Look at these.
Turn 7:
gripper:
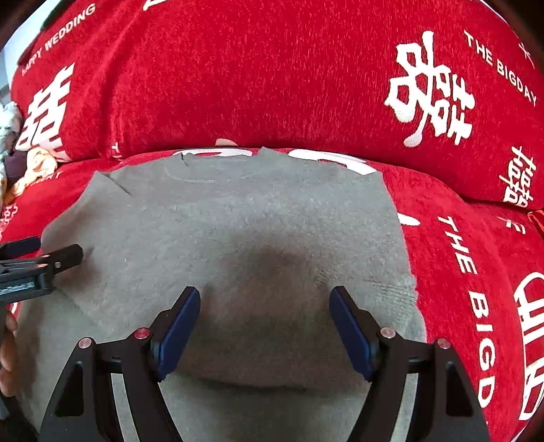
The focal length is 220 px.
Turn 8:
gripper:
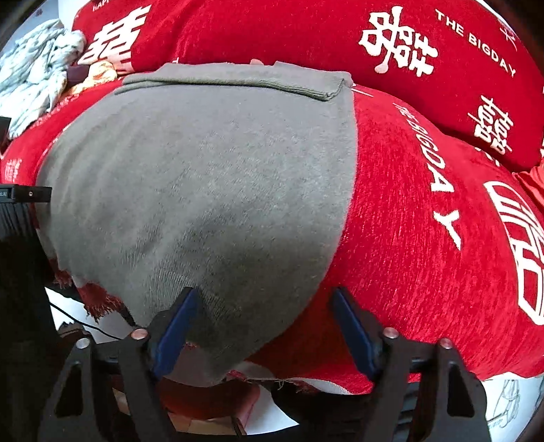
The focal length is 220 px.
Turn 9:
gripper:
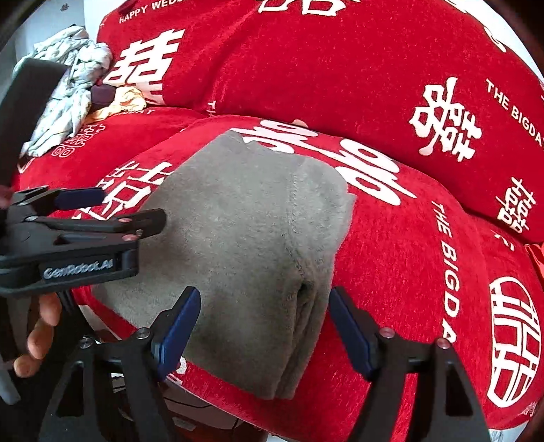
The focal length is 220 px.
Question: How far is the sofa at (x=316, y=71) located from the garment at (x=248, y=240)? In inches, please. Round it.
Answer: 16 inches

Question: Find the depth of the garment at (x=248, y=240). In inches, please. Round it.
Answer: 7 inches

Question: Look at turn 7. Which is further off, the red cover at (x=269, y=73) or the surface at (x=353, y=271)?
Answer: the red cover at (x=269, y=73)

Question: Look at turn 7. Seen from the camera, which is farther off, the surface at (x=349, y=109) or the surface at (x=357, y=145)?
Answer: the surface at (x=357, y=145)

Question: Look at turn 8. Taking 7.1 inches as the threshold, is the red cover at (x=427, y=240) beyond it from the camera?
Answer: no

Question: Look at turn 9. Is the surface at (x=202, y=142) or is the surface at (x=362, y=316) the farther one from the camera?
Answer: the surface at (x=202, y=142)

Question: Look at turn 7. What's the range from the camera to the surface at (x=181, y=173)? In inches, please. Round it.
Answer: 11 inches

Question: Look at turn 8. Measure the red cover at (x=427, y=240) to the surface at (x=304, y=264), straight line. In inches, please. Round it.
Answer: 4 inches

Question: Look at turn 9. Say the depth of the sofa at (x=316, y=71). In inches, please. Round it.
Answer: 15 inches

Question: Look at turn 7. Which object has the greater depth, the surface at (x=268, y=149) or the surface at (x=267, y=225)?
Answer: the surface at (x=268, y=149)

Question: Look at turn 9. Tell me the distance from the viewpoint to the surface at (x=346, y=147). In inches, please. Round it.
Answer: 17 inches

